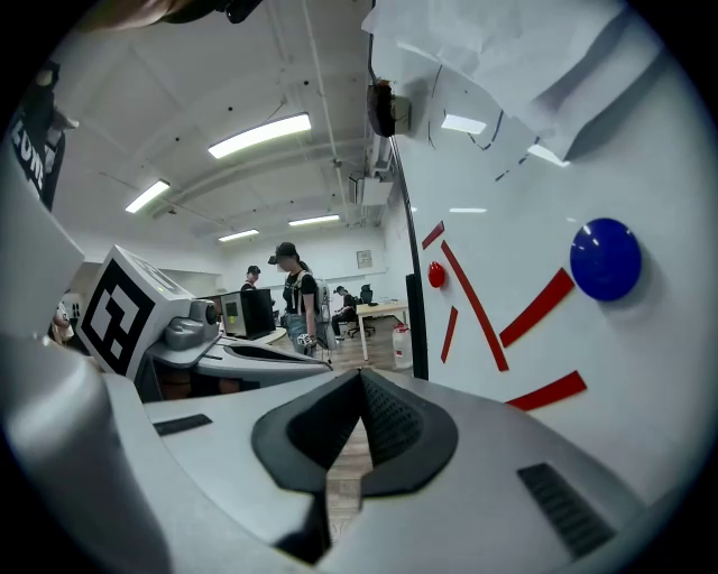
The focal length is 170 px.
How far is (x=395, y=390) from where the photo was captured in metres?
0.074

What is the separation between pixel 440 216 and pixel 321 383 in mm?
180

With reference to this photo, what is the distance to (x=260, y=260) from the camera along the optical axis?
4.211 m

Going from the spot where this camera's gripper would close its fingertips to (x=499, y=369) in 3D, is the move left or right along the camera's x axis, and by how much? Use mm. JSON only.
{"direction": "right", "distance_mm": 106}

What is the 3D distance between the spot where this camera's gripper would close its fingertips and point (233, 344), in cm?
10.5

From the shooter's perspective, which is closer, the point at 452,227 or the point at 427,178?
the point at 452,227

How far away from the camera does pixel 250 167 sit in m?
2.246

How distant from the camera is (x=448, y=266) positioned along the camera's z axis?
160 millimetres

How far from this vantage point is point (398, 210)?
3.200 metres

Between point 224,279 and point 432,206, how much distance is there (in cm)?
573.2

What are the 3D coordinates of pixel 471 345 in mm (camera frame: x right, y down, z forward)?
(97, 52, 129)

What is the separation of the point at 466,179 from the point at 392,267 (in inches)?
156.95

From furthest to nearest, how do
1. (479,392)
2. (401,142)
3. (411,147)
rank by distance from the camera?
(401,142), (411,147), (479,392)

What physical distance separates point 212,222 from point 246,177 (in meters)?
2.043

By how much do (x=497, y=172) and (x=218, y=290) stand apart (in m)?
6.013

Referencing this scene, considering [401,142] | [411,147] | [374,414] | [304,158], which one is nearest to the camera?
[374,414]

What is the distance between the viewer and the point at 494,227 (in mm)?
90

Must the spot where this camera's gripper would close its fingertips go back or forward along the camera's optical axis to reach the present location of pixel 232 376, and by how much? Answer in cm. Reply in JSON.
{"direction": "back", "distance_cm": 2.8}

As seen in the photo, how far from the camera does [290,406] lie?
0.197ft

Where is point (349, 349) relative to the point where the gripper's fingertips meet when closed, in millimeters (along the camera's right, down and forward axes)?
(-210, 1111, 2913)

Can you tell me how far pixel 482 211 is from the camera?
9.8cm

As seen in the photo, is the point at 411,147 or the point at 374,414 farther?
the point at 411,147

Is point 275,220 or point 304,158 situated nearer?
point 304,158

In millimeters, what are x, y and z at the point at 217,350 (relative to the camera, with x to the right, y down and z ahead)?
(-106, 47, 98)

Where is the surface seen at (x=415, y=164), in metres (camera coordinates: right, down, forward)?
(0.072, -0.162, 0.189)

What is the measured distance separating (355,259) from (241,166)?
3109 millimetres

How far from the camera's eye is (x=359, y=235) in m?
4.237
